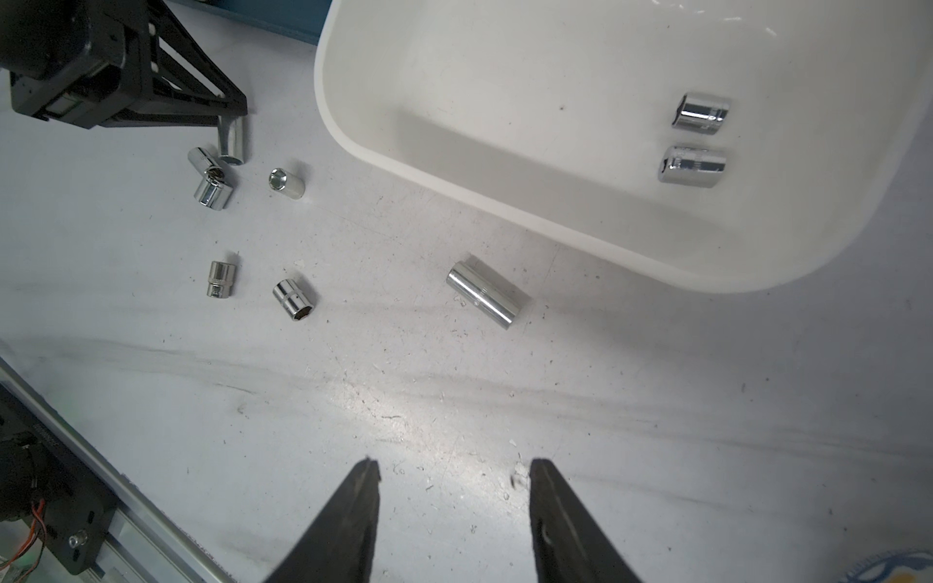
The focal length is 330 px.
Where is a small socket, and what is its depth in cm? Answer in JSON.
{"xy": [286, 290], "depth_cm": 23.4}
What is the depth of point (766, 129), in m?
0.174
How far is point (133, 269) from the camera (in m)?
0.288
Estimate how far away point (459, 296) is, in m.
0.215
